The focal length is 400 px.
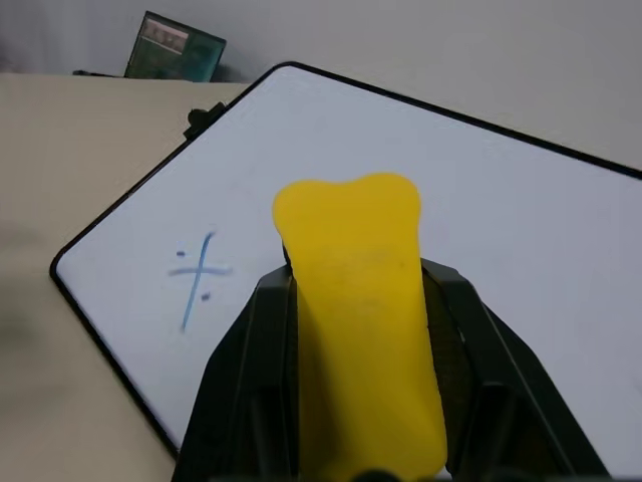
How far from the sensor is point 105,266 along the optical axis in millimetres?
209

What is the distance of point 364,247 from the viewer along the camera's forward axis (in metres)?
0.090

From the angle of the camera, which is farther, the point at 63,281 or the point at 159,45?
the point at 159,45

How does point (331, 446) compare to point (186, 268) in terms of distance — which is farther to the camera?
point (186, 268)

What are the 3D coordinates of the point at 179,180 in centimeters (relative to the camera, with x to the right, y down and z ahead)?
(-8.0, -3.5, 23.2)

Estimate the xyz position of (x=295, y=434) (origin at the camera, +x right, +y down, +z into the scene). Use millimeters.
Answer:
(-3, 33, 66)

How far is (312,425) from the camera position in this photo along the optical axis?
0.260 feet

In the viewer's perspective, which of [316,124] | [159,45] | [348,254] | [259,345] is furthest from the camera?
[159,45]

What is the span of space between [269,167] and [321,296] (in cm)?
14.5

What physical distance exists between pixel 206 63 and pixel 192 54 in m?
0.042

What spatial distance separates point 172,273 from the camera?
0.196 m

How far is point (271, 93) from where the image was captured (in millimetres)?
252

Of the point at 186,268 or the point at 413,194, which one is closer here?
the point at 413,194

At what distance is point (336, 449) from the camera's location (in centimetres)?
7.7

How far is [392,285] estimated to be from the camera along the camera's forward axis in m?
0.086

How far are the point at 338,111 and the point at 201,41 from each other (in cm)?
79.5

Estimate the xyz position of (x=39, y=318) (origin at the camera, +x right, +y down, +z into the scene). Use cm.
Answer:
(-14.2, 4.0, 20.1)

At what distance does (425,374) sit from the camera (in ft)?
0.260

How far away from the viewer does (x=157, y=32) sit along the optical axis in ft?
2.985

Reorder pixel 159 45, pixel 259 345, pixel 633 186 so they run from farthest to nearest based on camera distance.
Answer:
pixel 159 45
pixel 633 186
pixel 259 345

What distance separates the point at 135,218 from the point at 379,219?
17.5 centimetres

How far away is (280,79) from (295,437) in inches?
9.30

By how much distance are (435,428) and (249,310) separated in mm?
42
